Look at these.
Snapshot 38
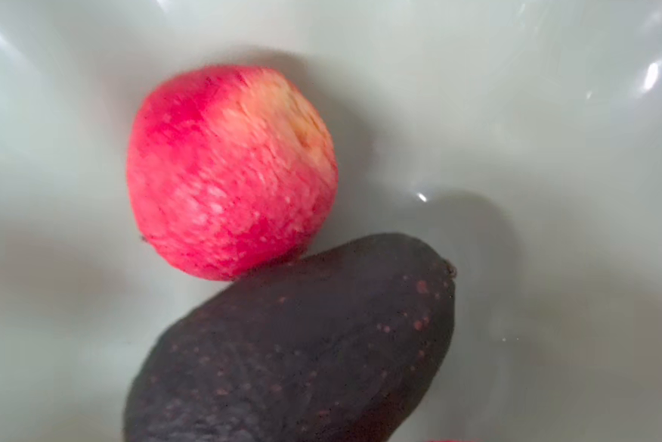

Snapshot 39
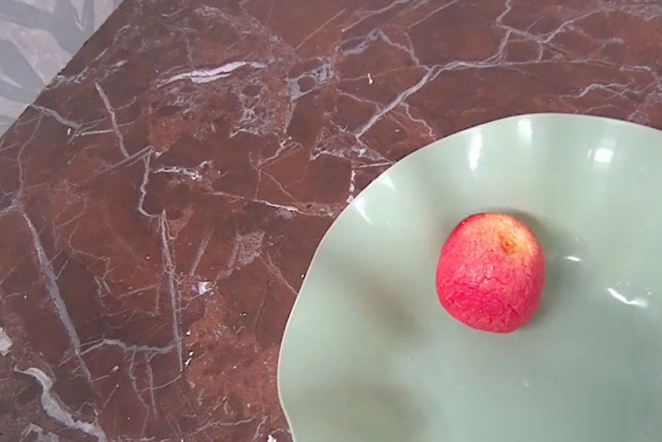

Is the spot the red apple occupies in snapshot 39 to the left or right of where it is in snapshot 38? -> right
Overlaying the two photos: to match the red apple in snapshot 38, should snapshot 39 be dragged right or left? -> left
